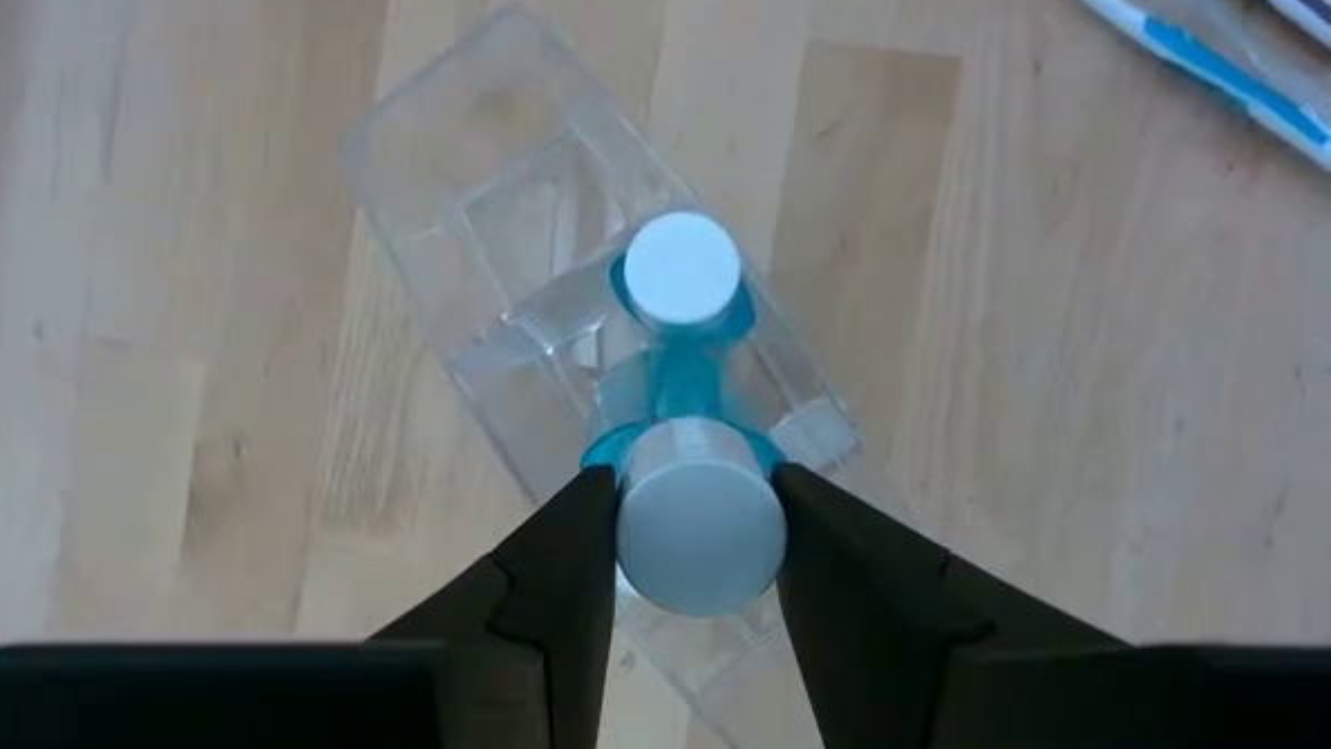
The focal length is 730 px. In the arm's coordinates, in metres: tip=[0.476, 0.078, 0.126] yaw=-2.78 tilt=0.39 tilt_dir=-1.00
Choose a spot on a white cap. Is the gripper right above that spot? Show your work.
White cap: pixel (701, 513)
Spot straight below the gripper: (688, 489)
Offset right in the image ≈ 0.002 m
Offset up in the image ≈ 0.000 m
Image right, in the arm's axes = (cos(yaw), sin(yaw)) = (cos(-2.78), sin(-2.78)) = (-0.935, -0.354)
Image up, in the arm's axes = (-sin(yaw), cos(yaw)) = (0.354, -0.935)
Move = offset right × image right + offset up × image up = 0.002 × (-0.935, -0.354) + 0.000 × (0.354, -0.935) = (-0.002, -0.001) m
Goal = tip + move = (0.476, 0.078) + (-0.002, -0.001) = (0.474, 0.077) m
Length of the move = √((-0.002)² + (-0.001)²) = 0.002 m
Lined up (within 0.02 m)? 0.002 < 0.02, so yes
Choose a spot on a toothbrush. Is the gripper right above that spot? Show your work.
Toothbrush: pixel (1164, 39)
Spot straight below the gripper: (688, 489)
Offset right in the image ≈ 0.140 m
Offset up in the image ≈ 0.117 m
Image right, in the arm's axes = (cos(yaw), sin(yaw)) = (cos(-2.78), sin(-2.78)) = (-0.935, -0.354)
Image up, in the arm's axes = (-sin(yaw), cos(yaw)) = (0.354, -0.935)
Move = offset right × image right + offset up × image up = 0.140 × (-0.935, -0.354) + 0.117 × (0.354, -0.935) = (-0.089, -0.159) m
Goal = tip + move = (0.476, 0.078) + (-0.089, -0.159) = (0.387, -0.081) m
Length of the move = √((-0.089)² + (-0.159)²) = 0.182 m
Lined up (within 0.02 m)? 0.182 ≥ 0.02, so no
